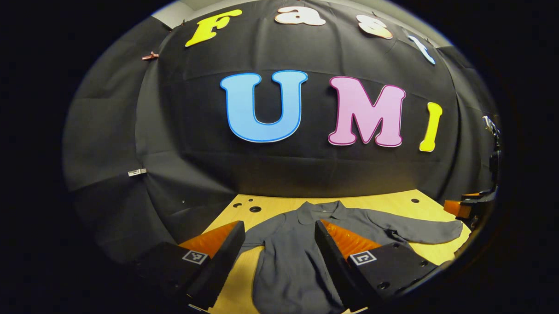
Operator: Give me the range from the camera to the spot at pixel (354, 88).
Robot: 43.3 cm.
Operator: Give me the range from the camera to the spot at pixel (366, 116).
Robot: 46.2 cm.
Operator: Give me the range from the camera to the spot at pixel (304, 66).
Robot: 44.1 cm.
